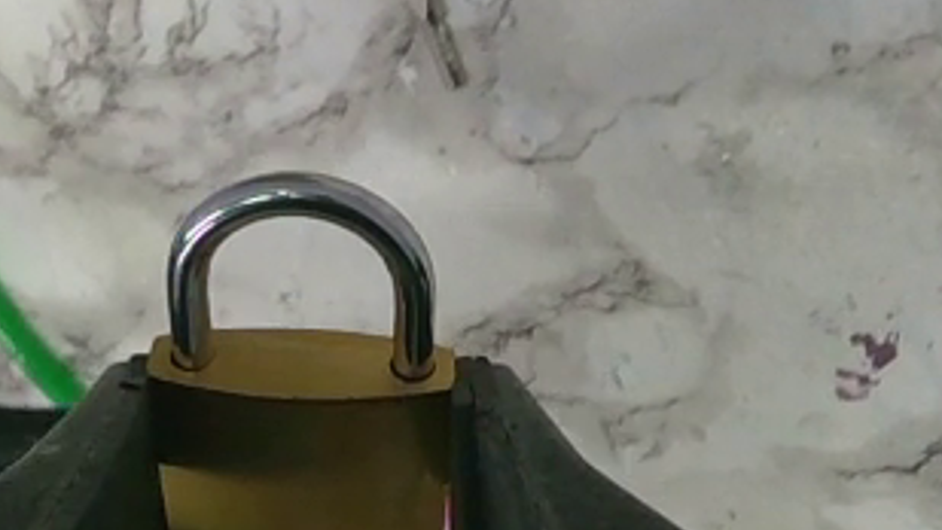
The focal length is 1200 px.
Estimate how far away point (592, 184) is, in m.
0.29
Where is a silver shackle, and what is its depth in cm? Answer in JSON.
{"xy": [294, 193], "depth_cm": 12.6}
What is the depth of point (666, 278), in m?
0.29
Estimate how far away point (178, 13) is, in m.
0.36
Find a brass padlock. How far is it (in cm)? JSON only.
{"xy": [300, 437], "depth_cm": 13.8}
